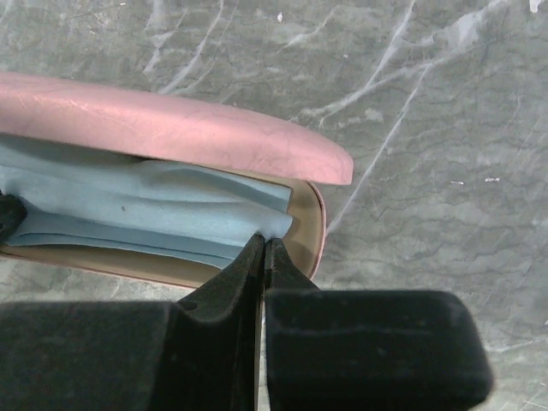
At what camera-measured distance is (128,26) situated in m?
0.15

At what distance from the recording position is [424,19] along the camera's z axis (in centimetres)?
15.2

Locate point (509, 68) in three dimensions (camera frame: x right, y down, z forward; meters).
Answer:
(0.107, -0.063, 0.155)

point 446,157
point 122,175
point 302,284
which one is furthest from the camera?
point 446,157

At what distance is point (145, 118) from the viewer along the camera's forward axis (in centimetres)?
8.8

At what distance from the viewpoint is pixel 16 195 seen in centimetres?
14.7

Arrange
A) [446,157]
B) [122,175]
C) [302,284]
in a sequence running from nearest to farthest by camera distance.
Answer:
1. [302,284]
2. [122,175]
3. [446,157]

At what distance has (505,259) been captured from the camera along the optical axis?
0.17 m

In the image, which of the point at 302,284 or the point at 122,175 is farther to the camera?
the point at 122,175

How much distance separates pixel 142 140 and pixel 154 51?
8.9 centimetres

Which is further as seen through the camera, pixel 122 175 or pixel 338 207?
pixel 338 207

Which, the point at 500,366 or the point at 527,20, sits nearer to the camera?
the point at 527,20

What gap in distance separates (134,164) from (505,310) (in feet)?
0.65

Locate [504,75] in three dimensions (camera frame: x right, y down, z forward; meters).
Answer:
(0.105, -0.059, 0.156)

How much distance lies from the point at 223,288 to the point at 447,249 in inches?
5.19

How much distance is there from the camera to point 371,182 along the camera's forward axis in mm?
165

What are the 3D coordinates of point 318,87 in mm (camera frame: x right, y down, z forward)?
(18, -54, 158)

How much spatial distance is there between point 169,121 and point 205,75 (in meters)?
0.08

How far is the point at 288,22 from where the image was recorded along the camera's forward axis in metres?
0.15

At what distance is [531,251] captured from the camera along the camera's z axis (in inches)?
6.71

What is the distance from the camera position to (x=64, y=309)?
33 millimetres

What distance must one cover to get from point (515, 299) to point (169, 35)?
218 millimetres

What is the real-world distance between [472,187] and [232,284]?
0.14 meters
